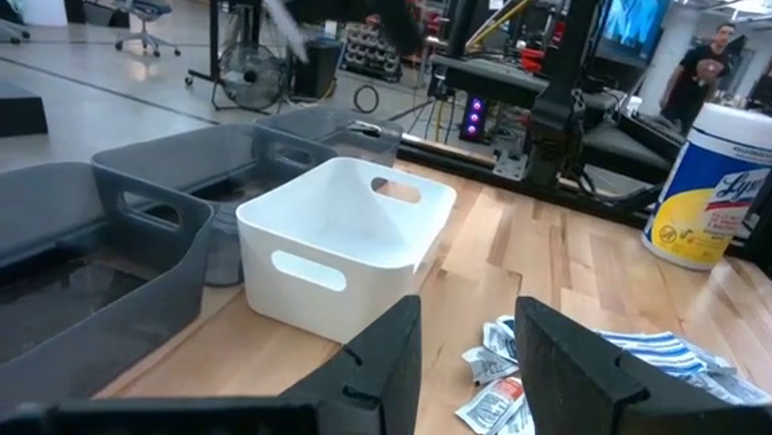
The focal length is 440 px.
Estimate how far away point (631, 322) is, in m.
0.445
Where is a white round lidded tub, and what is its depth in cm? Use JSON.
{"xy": [708, 180], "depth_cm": 54.7}
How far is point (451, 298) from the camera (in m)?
0.417
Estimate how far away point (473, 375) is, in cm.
32.5
